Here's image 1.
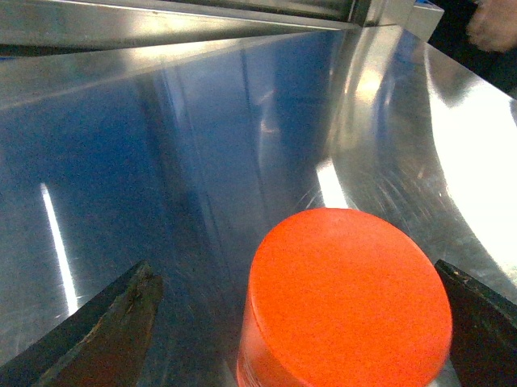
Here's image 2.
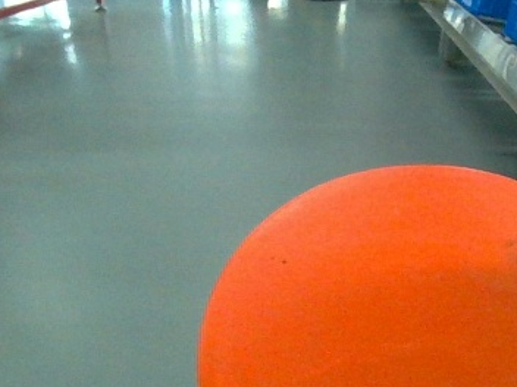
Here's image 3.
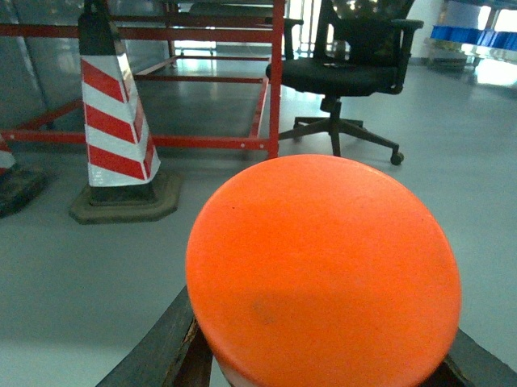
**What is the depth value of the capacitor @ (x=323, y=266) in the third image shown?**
around 6.2cm

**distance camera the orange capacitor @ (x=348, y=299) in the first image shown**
around 6.7cm

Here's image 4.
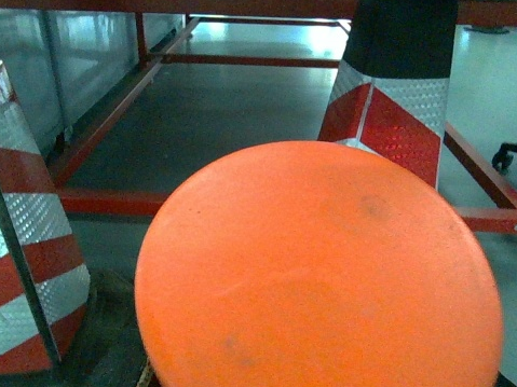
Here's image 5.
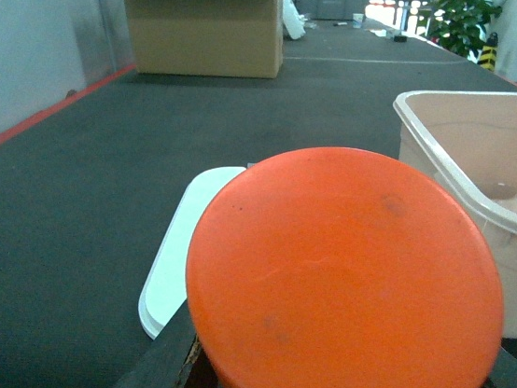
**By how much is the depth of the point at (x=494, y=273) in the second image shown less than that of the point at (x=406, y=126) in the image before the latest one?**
48.5cm

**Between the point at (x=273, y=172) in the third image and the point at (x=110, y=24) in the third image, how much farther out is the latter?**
around 90.8cm

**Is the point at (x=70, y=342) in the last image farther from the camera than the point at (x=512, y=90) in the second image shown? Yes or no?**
no

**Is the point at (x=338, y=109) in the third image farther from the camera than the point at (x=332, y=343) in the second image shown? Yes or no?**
yes

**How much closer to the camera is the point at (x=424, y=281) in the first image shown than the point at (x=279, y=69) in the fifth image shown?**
126.0cm

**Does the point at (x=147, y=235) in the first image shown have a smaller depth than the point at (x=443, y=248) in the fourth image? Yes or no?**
no

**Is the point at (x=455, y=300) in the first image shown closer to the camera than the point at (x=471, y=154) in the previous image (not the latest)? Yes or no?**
yes

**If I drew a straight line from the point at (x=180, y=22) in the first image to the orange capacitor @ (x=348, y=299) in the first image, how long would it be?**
around 35.2cm

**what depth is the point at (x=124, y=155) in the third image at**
around 109.5cm

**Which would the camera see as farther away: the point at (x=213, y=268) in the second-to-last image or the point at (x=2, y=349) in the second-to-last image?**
the point at (x=2, y=349) in the second-to-last image

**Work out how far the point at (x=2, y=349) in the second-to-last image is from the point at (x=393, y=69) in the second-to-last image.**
around 63.0cm

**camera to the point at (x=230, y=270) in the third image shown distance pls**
around 6.3cm

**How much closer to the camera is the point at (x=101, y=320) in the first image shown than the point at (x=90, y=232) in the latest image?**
42.7cm

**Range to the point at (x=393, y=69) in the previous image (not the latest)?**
around 51.7cm

